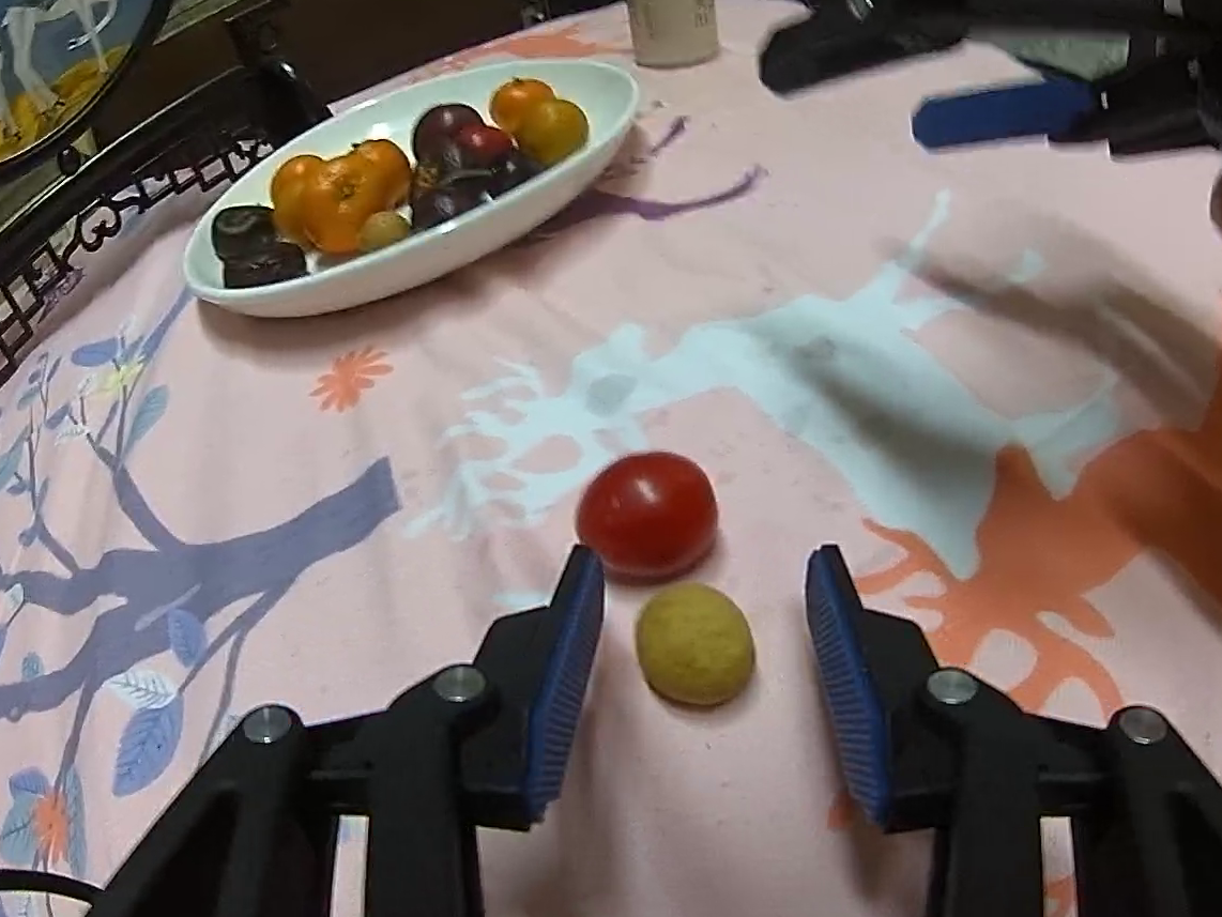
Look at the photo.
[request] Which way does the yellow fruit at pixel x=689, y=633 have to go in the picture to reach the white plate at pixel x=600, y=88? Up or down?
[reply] up
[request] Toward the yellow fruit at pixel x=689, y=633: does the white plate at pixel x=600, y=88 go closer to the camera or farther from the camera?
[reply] closer
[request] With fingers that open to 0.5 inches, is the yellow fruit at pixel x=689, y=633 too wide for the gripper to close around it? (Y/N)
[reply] Y
